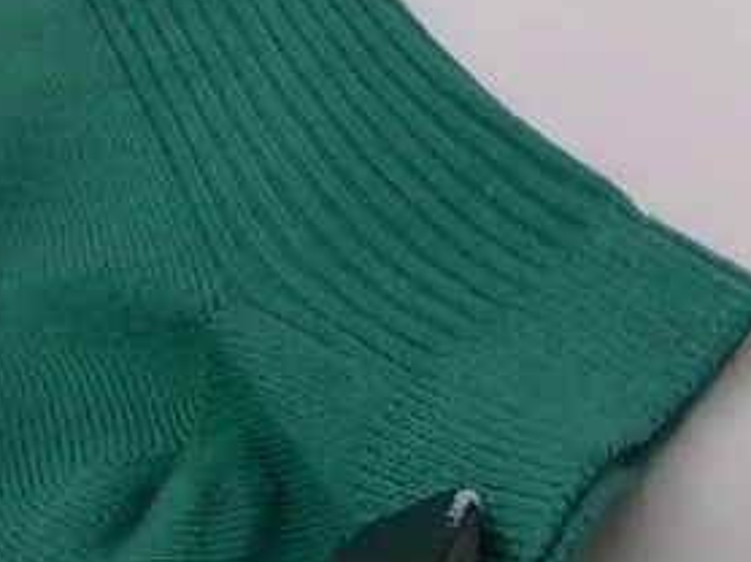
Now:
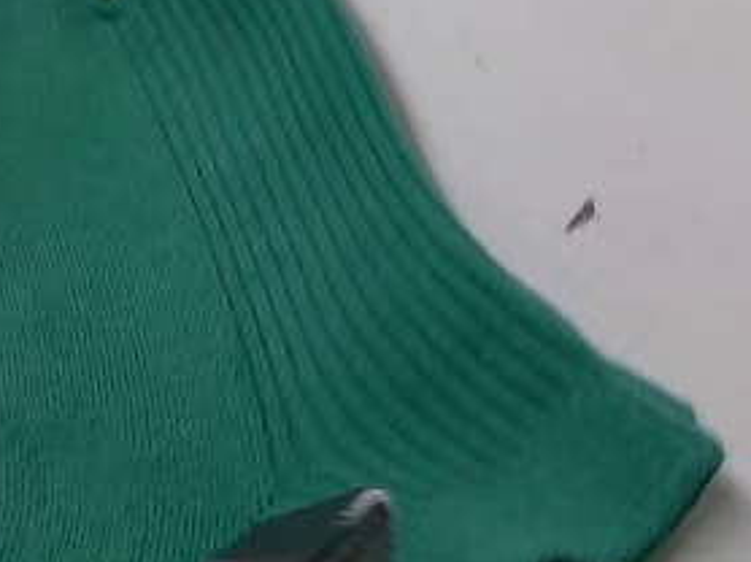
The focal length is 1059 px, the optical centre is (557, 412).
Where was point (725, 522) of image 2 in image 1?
moved
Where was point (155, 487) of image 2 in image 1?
moved
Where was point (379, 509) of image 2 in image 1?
on the gripper
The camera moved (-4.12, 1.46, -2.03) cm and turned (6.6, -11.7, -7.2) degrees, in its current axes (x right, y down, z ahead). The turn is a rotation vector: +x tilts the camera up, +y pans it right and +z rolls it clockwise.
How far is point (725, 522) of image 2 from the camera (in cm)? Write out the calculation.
Same point in image 1: it moved, so can't triangulate
Depth ≈ 14.5 cm
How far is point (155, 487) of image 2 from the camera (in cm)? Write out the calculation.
Same point in image 1: it moved, so can't triangulate
Depth ≈ 15.9 cm
